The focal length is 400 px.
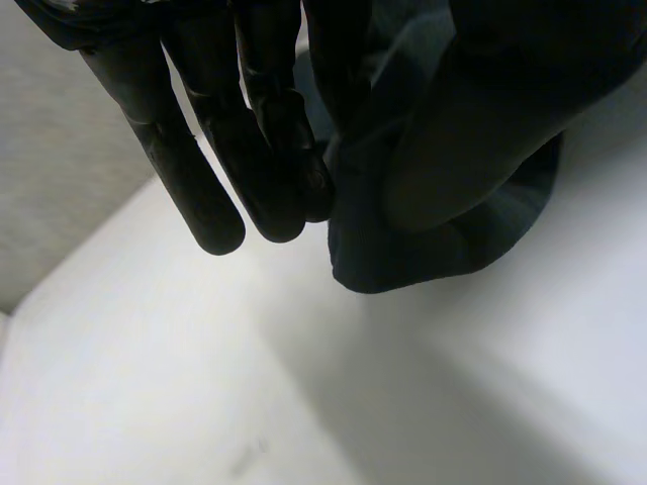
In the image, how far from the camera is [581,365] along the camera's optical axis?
0.525 ft

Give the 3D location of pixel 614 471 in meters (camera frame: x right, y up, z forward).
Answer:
(0.100, -0.078, 0.136)

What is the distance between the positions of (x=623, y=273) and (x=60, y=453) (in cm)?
41.0

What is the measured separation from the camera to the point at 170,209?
0.538 m

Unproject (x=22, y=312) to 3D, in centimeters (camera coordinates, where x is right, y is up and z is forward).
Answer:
(-46.7, -10.4, 60.8)

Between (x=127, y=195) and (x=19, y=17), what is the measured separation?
0.272 meters

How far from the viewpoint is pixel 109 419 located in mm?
313

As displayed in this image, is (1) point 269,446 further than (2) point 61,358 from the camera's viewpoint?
No

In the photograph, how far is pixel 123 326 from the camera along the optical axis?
1.300ft

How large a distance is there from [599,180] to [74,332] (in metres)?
0.517

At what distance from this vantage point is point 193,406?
0.886 feet

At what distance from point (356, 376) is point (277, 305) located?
0.307ft

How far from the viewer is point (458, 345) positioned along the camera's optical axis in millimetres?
194

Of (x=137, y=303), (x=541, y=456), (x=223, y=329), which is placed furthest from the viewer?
(x=137, y=303)

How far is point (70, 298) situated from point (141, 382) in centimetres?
28.7

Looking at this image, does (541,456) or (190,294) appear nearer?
(541,456)

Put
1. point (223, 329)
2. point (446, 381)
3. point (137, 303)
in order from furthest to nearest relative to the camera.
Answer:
1. point (137, 303)
2. point (223, 329)
3. point (446, 381)

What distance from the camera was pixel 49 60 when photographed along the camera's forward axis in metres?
0.556

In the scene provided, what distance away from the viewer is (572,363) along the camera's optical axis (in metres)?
0.162

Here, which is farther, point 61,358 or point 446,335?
point 61,358

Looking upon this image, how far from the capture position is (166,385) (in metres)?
0.301

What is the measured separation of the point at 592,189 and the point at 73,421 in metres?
0.424

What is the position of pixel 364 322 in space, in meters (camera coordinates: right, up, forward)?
(0.024, -0.046, 0.235)
